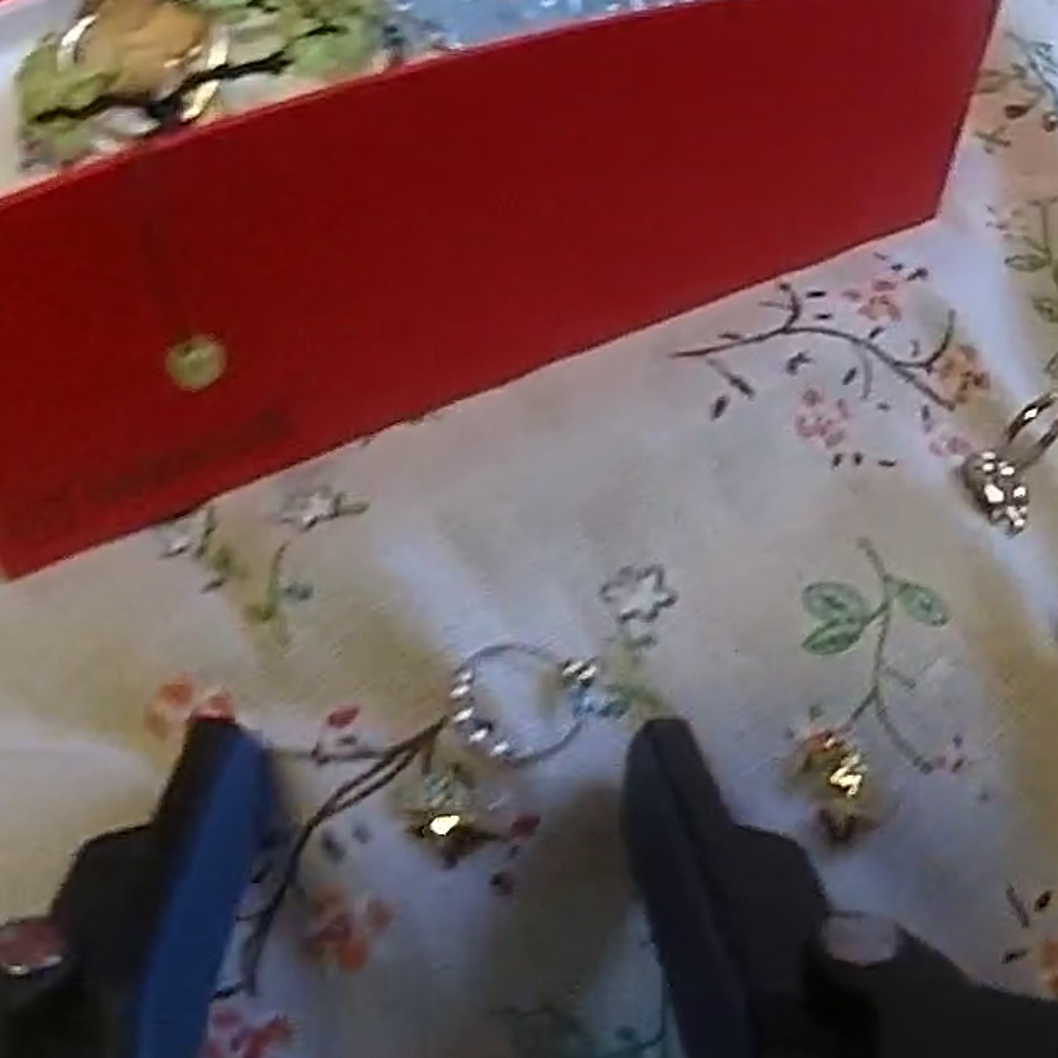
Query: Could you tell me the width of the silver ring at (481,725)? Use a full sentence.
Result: Edge to edge, the silver ring at (481,725) spans 1.7 cm.
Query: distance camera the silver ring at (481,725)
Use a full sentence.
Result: The scene depth at the silver ring at (481,725) is 12.4 cm.
